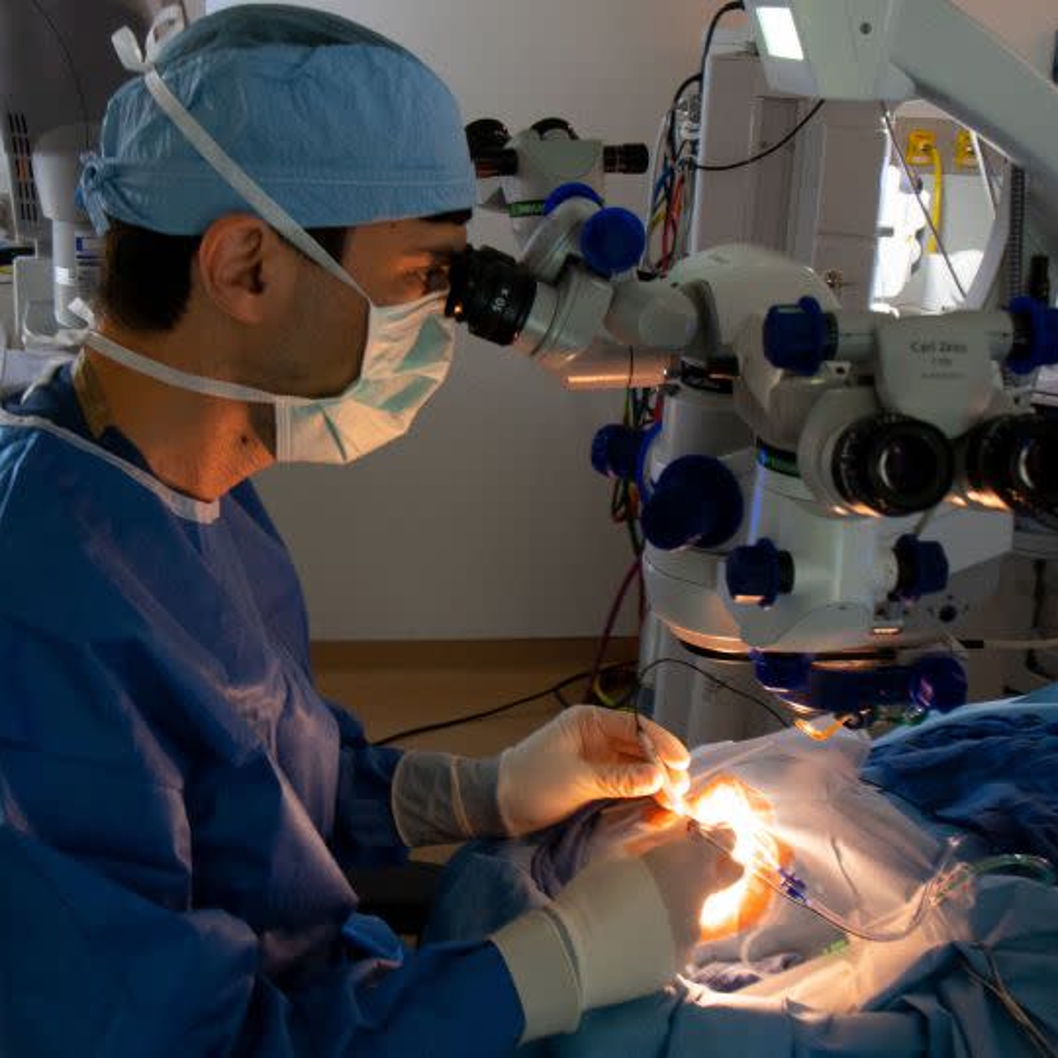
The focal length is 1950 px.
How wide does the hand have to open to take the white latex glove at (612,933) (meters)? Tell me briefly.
Maybe 0.09 m.

